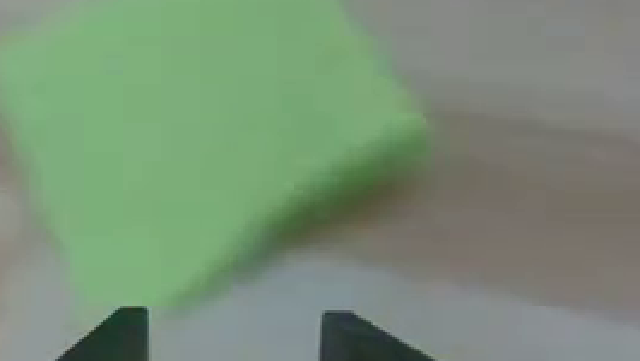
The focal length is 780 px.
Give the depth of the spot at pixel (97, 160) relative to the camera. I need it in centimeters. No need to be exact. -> About 16 cm
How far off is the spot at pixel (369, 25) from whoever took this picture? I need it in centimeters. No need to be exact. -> About 18 cm
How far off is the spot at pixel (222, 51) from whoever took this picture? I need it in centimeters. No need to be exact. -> About 18 cm
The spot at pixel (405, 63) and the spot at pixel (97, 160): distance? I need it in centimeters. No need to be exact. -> About 7 cm
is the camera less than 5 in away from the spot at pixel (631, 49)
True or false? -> False
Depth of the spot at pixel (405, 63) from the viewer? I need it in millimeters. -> About 178 mm
